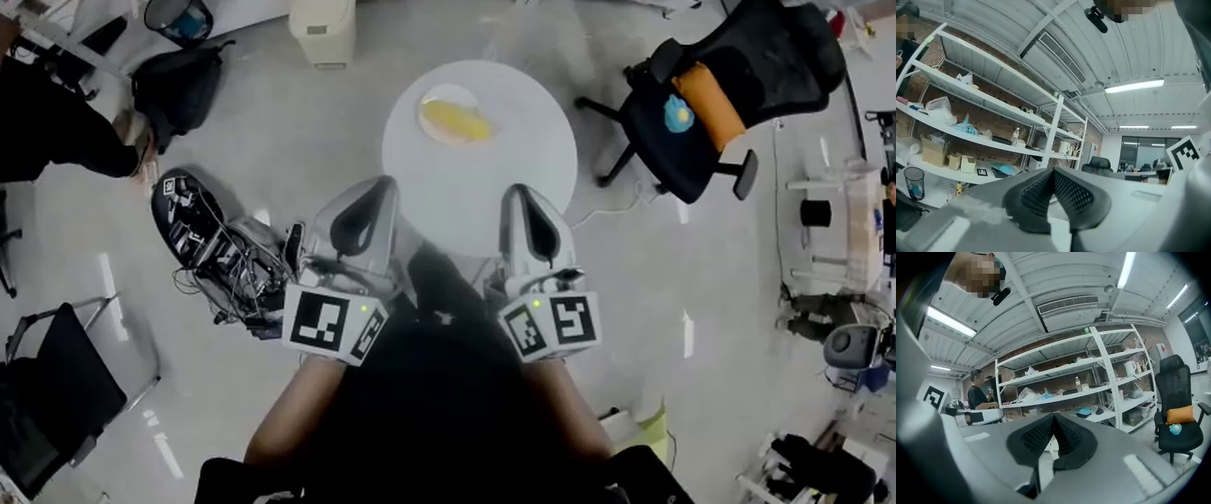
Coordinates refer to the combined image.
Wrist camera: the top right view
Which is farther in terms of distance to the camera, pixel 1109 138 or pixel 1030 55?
pixel 1109 138

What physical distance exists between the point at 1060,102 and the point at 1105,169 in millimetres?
1240

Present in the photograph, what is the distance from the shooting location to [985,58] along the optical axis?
67.9 centimetres

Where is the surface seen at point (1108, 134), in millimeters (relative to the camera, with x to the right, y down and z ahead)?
(3013, 504, 4468)

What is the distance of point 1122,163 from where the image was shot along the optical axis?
145.75 inches

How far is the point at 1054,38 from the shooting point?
1.140 meters

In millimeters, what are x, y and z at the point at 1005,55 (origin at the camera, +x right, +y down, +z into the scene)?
(-895, -1345, 1275)

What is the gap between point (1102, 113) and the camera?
3233mm

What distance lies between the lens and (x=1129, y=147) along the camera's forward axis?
12.283 feet

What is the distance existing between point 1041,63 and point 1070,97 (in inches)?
48.48

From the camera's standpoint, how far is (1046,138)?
1.740 m

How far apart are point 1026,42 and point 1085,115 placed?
8.478 ft

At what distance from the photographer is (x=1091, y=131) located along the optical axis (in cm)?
358.8

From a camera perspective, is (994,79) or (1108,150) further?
(1108,150)

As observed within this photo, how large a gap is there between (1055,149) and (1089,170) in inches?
42.74

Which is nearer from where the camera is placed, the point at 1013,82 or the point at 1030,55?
the point at 1013,82

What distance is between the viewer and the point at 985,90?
1.136m
